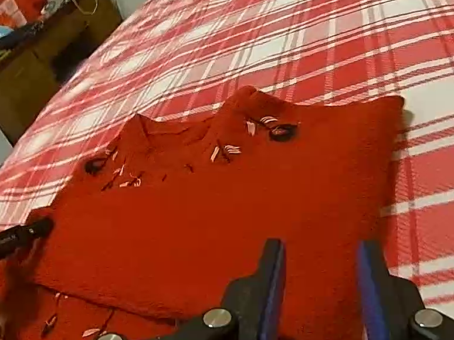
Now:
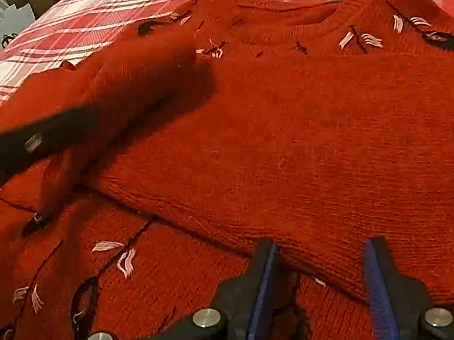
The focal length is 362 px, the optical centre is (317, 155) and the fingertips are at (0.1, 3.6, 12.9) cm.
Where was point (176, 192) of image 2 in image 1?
[124, 287]
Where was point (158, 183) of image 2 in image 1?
[112, 282]
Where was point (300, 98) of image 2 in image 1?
[190, 207]
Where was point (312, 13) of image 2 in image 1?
[197, 131]
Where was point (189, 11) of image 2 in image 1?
[116, 147]
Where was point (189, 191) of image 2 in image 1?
[133, 285]
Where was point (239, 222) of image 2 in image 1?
[168, 302]
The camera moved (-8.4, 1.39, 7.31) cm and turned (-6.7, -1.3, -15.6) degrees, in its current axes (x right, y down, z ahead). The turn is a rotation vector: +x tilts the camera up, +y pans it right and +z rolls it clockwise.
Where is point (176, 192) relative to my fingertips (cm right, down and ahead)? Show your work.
In image 1: (124, 287)
Lens distortion: too large to triangulate
Estimated depth ≈ 14.3 cm
Right of the camera ≈ -5.9 cm
Down from the camera ≈ 1.6 cm
Offset = (right, down, depth) − fingertips = (-5.9, 1.6, 14.3) − (0.1, 3.6, 12.9) = (-6.0, -2.0, 1.4) cm
Would the fingertips close on that exact spot? no
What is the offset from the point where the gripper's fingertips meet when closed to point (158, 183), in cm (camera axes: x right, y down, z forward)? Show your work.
In image 1: (112, 282)
Lens distortion: too large to triangulate
Estimated depth ≈ 14.8 cm
Right of the camera ≈ -7.0 cm
Down from the camera ≈ 1.2 cm
Offset = (right, down, depth) − fingertips = (-7.0, 1.2, 14.8) − (0.1, 3.6, 12.9) = (-7.1, -2.4, 1.9) cm
Would the fingertips close on that exact spot? no
